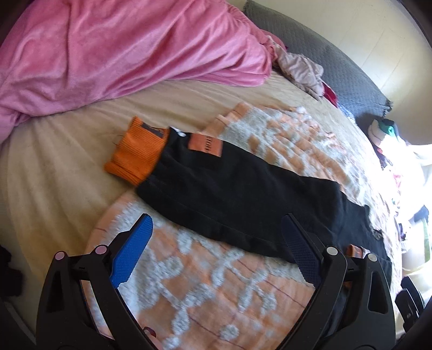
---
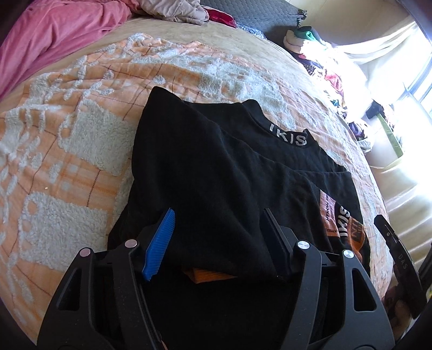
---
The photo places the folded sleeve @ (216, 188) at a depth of 12.8 centimetres.
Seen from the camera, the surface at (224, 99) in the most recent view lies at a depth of 25.8 centimetres.
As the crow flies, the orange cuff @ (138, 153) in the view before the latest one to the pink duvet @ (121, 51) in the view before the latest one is 15.2 centimetres.
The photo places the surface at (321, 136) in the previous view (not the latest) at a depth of 41.2 centimetres.
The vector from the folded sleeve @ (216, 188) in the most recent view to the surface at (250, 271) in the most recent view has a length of 6.9 centimetres.
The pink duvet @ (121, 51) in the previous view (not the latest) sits 15.4 centimetres from the camera.
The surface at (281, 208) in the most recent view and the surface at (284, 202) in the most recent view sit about 1.0 centimetres from each other.
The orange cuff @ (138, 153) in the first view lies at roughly 15.6 centimetres from the camera.
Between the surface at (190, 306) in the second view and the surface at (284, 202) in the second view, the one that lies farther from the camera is the surface at (284, 202) in the second view.
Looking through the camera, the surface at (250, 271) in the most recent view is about 10.4 centimetres away.
